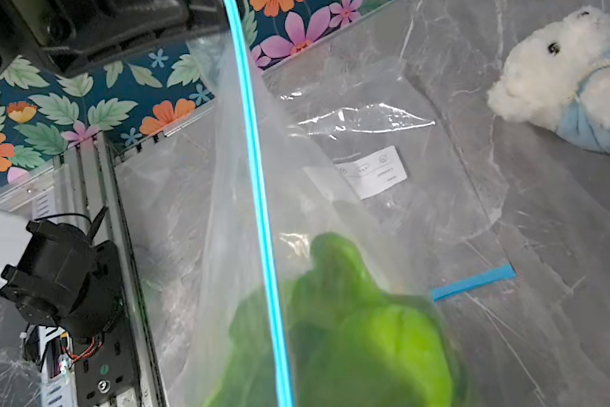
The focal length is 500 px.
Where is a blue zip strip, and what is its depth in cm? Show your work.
Pixel: (502, 273)
Opposite edges: (432, 296), (513, 269)
Size in the image = sqrt((513 - 432)^2 + (296 - 269)^2) = 85 px
Actual size ≈ 8.2 cm
Distance from the camera = focal length * actual size / size in the image = 500 * 8.2 / 85 = 48.2 cm
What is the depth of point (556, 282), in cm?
47.5
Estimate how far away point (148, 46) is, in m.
0.160
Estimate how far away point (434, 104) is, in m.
0.641
